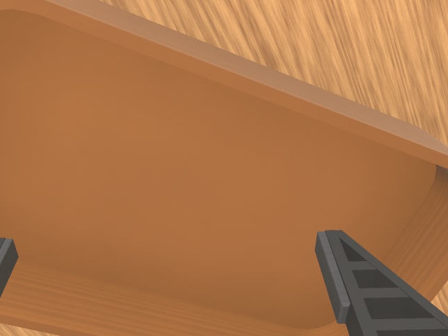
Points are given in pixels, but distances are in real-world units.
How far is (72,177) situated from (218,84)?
76 millimetres

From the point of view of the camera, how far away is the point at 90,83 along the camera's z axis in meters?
0.19

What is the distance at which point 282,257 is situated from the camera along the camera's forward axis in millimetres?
240

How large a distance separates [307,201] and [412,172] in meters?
0.05

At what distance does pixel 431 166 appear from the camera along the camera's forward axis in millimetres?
227

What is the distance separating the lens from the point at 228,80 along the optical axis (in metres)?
0.16

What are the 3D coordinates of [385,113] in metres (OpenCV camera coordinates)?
(0.072, -0.025, 0.214)

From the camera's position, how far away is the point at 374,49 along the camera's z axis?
20.0cm

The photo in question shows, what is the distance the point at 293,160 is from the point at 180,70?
67mm

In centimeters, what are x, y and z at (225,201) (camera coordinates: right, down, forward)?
(0.0, 1.6, 22.0)

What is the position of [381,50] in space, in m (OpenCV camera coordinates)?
(0.066, -0.049, 0.201)

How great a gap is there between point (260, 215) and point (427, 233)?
0.08 metres

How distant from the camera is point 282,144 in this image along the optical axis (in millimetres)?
211

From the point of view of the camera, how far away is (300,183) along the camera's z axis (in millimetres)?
221

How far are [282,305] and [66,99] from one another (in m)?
0.15

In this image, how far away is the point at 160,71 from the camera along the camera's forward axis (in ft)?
0.62

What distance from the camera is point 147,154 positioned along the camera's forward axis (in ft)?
0.67

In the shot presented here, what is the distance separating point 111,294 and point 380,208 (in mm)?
139
